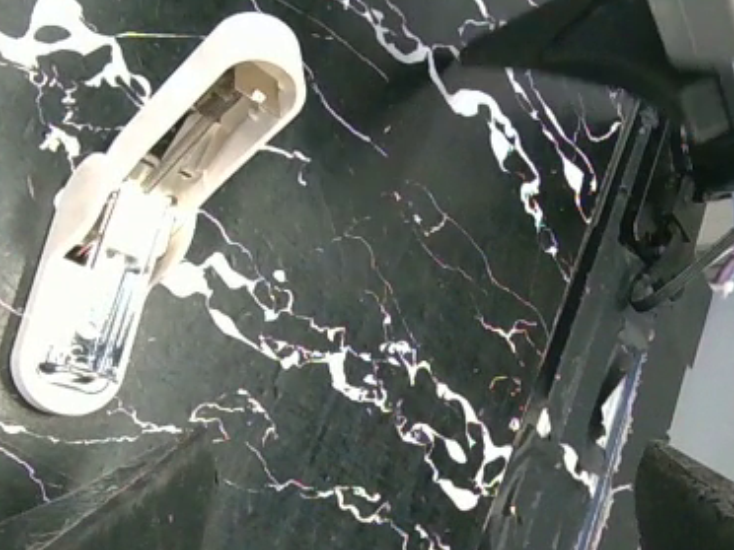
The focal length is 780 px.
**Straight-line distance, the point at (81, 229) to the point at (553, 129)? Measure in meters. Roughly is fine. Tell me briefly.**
0.26m or so.

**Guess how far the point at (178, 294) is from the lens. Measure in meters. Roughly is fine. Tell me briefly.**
Around 0.24m.

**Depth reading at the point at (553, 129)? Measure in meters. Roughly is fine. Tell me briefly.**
Roughly 0.39m.

